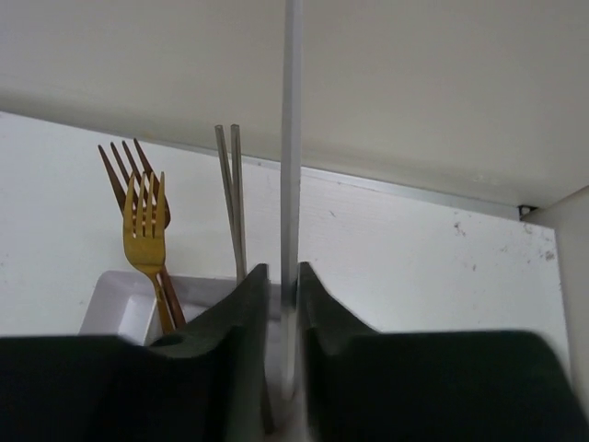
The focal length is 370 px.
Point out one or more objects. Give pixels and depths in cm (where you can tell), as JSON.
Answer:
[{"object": "thin silver chopstick", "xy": [291, 166]}, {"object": "holder", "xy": [115, 304], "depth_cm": 27.6}, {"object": "gold fork", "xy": [147, 231], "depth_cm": 19.6}]

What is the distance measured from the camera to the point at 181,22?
9.55 inches

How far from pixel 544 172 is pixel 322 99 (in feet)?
0.739

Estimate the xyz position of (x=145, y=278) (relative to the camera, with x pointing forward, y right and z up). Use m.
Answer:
(0.236, -0.098, -0.036)

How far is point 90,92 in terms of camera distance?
1.072ft

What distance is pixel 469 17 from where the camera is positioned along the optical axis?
21.0cm

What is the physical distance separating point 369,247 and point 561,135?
182 millimetres

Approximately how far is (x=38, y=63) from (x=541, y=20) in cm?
36.9

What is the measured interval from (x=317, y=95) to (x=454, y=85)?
3.99 inches

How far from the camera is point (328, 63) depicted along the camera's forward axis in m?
0.258

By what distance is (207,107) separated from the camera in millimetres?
323

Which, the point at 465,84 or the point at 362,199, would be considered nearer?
the point at 465,84

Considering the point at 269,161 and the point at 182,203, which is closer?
the point at 182,203

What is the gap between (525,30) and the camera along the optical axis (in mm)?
213

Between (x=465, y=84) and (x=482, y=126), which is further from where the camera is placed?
(x=482, y=126)

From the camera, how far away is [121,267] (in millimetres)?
313

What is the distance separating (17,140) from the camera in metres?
0.344

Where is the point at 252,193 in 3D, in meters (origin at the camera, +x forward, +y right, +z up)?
(0.355, -0.043, 0.029)
